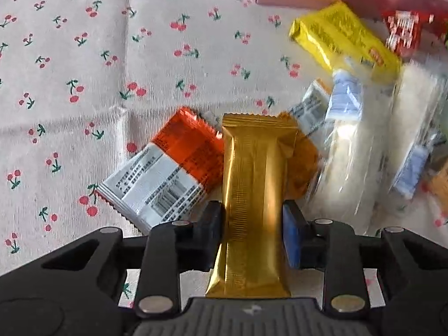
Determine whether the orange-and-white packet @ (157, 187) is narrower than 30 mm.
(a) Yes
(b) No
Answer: b
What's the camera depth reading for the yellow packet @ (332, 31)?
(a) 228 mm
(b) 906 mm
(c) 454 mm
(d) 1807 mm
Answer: a
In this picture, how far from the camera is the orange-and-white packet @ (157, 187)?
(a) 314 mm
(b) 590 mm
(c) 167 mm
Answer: c
